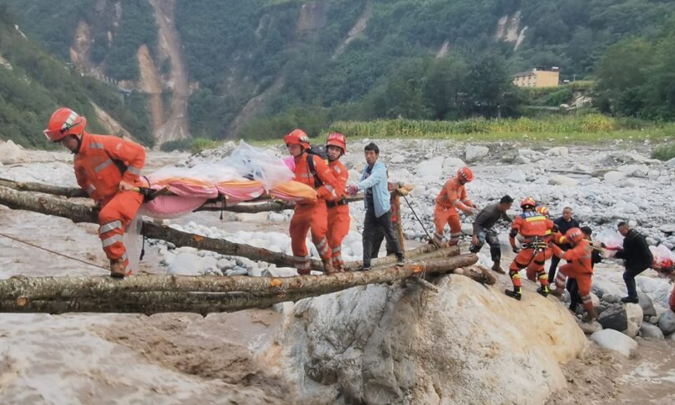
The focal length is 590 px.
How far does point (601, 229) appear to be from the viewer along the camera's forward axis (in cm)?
1163

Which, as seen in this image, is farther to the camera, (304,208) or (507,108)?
(507,108)

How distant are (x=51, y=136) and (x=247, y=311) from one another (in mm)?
4785

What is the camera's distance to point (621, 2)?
6308 centimetres

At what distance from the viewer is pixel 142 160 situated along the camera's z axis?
433 cm

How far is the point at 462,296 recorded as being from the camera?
5743 millimetres

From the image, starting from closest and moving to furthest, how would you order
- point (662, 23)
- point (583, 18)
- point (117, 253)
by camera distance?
point (117, 253)
point (662, 23)
point (583, 18)

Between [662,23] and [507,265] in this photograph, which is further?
[662,23]

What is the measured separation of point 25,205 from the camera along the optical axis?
13.3 ft

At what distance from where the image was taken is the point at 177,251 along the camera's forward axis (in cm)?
1107

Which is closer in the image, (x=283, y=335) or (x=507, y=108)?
(x=283, y=335)

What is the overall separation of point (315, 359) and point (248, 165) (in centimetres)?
233

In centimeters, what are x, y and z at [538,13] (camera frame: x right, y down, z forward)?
(2328, -2185, 6942)

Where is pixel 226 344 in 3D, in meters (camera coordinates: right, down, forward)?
(-1.38, 1.77, 7.30)

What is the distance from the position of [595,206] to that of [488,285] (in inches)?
299

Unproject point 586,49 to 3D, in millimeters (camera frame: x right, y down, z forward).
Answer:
(24445, -14980, 58996)

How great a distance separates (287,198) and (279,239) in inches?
259

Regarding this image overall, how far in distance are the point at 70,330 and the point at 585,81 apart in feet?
155

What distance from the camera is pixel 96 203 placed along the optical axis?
4628 millimetres

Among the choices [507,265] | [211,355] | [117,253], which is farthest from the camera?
[507,265]

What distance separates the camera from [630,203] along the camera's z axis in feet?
42.6

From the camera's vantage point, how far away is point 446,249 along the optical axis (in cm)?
674

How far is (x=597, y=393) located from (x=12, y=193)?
5442 mm
